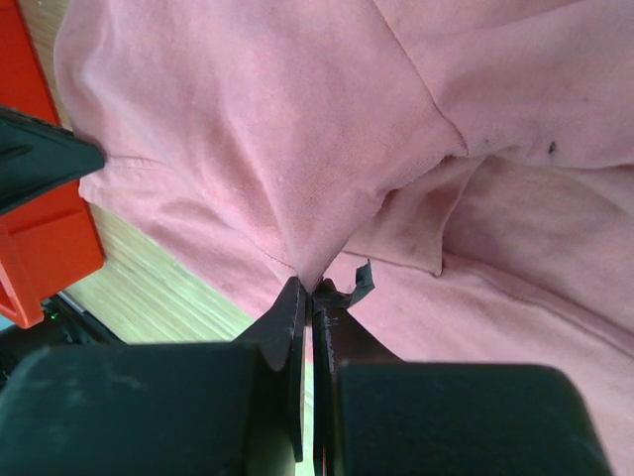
Range to pixel [431, 327]?
Answer: 18.5 cm
Range to pixel [389, 57]?
Answer: 13.2 cm
Range to pixel [445, 288]?
Answer: 16.5 cm
Range to pixel [179, 57]?
Answer: 17.2 cm
Range to pixel [168, 59]?
Answer: 17.5 cm
Range to pixel [361, 127]?
Answer: 14.1 cm
